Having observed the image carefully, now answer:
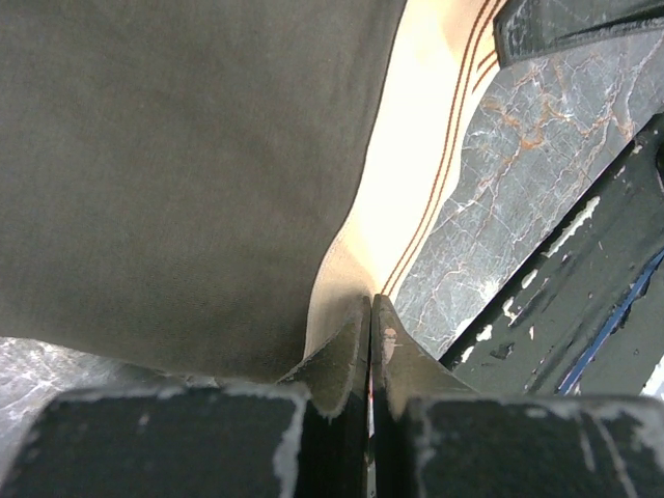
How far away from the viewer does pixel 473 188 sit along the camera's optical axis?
17.6 centimetres

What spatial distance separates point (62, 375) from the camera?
0.122 m

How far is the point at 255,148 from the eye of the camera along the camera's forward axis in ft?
0.437

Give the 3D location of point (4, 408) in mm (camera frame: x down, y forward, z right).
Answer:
(39, 118, -80)

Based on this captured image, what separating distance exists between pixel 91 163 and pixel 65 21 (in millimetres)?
33

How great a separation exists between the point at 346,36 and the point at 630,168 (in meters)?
0.174

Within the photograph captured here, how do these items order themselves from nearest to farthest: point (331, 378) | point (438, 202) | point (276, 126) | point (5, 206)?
point (331, 378) < point (5, 206) < point (276, 126) < point (438, 202)

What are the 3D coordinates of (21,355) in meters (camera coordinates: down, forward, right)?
(0.026, 0.118, -0.076)

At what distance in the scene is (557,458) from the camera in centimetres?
2.9

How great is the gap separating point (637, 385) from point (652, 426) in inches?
10.09

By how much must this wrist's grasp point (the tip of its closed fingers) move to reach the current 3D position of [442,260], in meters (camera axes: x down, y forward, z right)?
(-0.014, 0.023, 0.030)

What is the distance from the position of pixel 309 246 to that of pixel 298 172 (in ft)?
0.076

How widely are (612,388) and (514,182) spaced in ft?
0.425

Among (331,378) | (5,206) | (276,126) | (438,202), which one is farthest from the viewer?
(438,202)

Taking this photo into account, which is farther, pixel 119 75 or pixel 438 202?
pixel 438 202

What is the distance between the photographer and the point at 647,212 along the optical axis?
229mm

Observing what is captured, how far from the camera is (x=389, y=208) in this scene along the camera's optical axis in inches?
6.19

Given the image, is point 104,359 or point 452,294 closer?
point 104,359

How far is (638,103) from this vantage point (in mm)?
219

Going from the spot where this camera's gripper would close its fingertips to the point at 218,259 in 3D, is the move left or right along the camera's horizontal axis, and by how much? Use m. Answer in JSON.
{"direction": "left", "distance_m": 0.045}

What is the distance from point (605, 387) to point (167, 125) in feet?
0.765

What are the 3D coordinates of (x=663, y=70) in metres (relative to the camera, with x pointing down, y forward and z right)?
(-0.099, 0.227, 0.182)

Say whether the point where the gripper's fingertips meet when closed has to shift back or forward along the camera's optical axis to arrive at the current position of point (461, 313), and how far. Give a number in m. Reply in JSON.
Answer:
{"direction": "forward", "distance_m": 0.029}

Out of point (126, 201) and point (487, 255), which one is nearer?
point (126, 201)

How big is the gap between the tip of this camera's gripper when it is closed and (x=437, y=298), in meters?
0.036

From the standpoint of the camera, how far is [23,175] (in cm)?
11.1

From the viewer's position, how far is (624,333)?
224 millimetres
